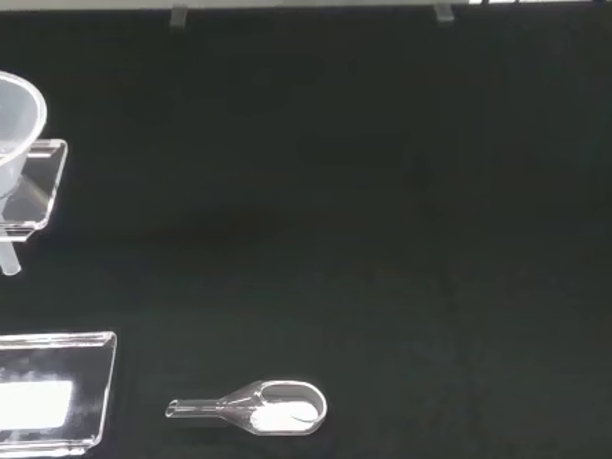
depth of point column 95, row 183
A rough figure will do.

approx. 75 cm

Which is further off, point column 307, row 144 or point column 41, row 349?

point column 307, row 144

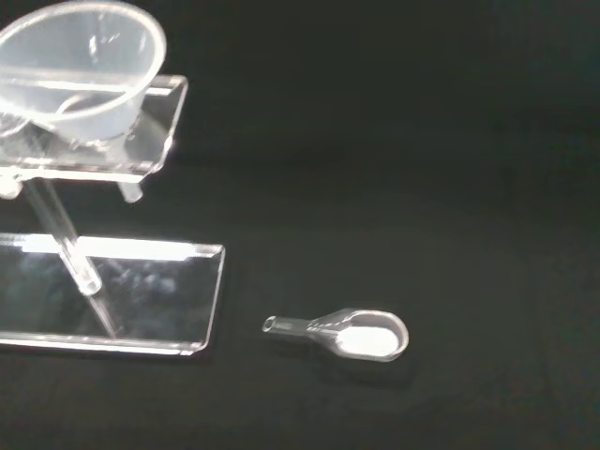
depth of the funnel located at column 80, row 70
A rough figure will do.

approx. 31 cm

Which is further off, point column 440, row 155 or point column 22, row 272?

point column 440, row 155

